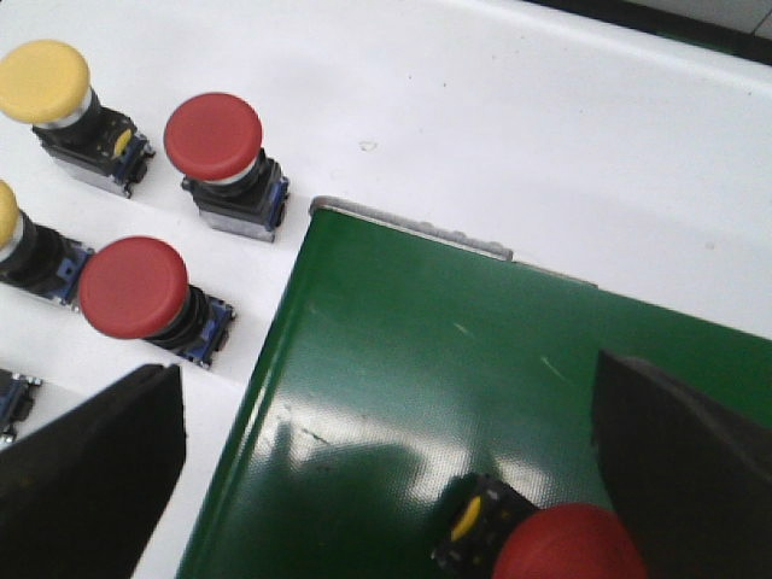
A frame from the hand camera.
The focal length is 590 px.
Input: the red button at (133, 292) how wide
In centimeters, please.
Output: 3.8 centimeters.
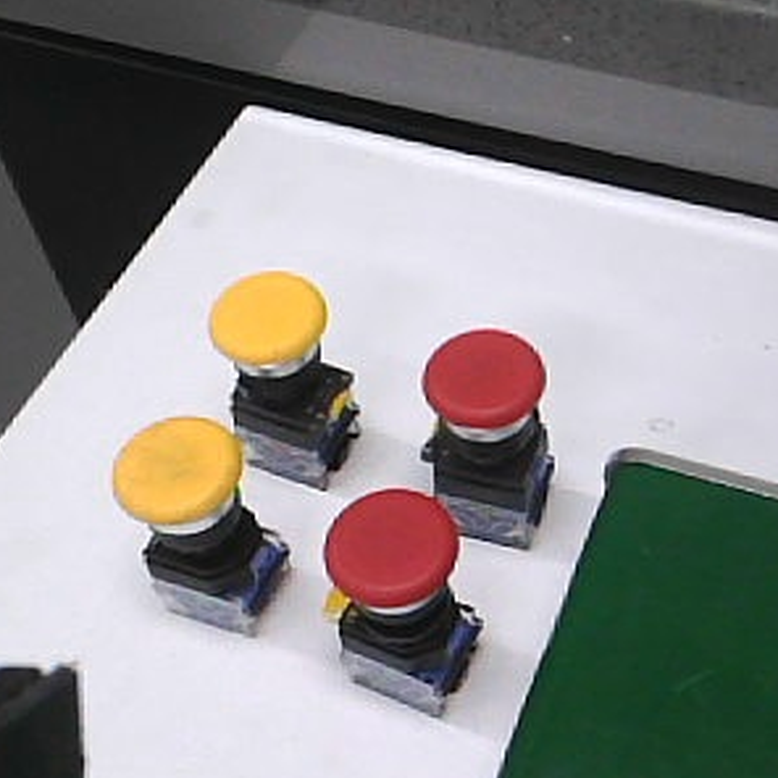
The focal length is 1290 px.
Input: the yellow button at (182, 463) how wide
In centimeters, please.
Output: 3.7 centimeters.
